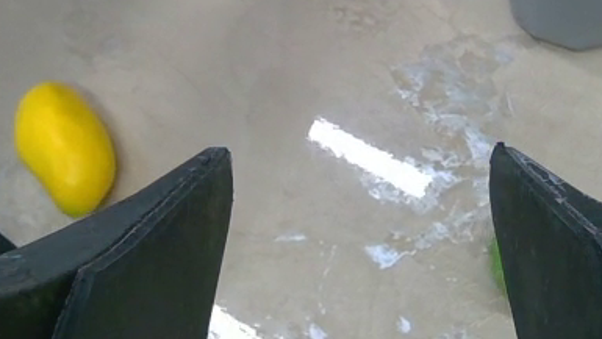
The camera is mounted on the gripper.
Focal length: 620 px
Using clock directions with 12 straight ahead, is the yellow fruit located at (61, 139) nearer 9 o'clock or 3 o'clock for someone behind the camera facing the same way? 9 o'clock
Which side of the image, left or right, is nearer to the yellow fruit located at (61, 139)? left
